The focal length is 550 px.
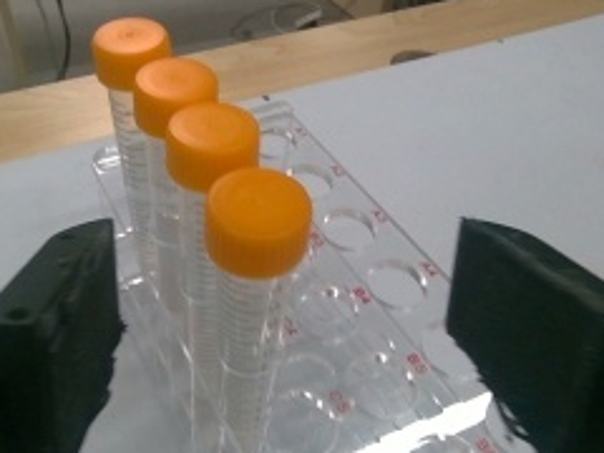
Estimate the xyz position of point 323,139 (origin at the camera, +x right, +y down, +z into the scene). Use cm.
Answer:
(1.1, -5.0, 32.5)

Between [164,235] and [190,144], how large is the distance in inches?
2.10

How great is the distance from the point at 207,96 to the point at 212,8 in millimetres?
1961

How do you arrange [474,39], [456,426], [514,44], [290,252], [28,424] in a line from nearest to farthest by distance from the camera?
1. [28,424]
2. [290,252]
3. [456,426]
4. [514,44]
5. [474,39]

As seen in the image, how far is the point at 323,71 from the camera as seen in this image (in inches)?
16.46

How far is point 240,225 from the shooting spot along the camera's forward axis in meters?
0.099

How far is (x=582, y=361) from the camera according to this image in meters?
0.077

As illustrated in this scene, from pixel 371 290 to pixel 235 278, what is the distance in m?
0.062

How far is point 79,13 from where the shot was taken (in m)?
1.819

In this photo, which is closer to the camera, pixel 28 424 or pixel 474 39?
pixel 28 424

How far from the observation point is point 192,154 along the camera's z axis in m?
0.113

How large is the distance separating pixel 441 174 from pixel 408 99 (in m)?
0.074

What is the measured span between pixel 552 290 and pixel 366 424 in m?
0.064

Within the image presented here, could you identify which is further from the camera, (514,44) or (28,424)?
(514,44)

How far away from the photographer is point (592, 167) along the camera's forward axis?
1.105ft

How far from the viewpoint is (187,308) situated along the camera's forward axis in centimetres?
14.5

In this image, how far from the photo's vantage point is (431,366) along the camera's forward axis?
14.5 centimetres

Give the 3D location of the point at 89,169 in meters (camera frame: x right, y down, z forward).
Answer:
(-0.115, -0.031, 0.283)

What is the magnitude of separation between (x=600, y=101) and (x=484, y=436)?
32.4 centimetres

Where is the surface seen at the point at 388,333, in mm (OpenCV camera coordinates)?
(23, 29, 150)

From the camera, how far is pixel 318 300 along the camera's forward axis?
0.155 meters

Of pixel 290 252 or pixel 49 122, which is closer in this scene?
pixel 290 252

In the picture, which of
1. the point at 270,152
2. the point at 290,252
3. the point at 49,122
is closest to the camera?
the point at 290,252
